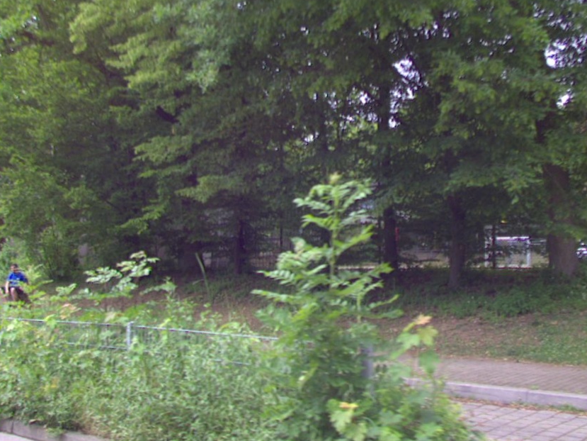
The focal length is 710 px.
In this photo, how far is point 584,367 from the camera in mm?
8994

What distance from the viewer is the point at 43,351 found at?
668 centimetres

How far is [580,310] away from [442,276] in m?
3.65

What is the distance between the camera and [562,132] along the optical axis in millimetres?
11236

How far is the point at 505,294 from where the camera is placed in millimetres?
12152

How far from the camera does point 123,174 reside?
18.3 metres

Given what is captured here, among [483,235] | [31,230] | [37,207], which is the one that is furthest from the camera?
[31,230]

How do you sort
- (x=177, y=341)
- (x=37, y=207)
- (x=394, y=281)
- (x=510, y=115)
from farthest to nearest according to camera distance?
(x=37, y=207) > (x=394, y=281) > (x=510, y=115) > (x=177, y=341)

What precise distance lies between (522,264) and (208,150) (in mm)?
7474

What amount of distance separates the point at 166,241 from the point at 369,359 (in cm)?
1079

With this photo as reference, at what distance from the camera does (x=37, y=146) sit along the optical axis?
666 inches

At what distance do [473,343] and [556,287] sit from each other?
285 cm

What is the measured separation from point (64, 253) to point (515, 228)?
1339cm

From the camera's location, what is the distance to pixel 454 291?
14.0 meters

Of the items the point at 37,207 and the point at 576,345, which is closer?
the point at 576,345

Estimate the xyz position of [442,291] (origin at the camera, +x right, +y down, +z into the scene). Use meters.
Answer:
(2.99, 1.39, 14.23)

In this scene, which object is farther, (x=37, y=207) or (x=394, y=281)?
(x=37, y=207)

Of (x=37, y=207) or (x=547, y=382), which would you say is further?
(x=37, y=207)

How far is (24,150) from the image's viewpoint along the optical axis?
16.9m

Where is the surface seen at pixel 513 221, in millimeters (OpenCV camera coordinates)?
(4345, 32, 14151)

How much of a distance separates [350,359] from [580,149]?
4692 millimetres

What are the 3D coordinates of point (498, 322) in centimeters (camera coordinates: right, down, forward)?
(335, 164, 1159)

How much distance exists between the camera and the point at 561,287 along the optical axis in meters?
12.8
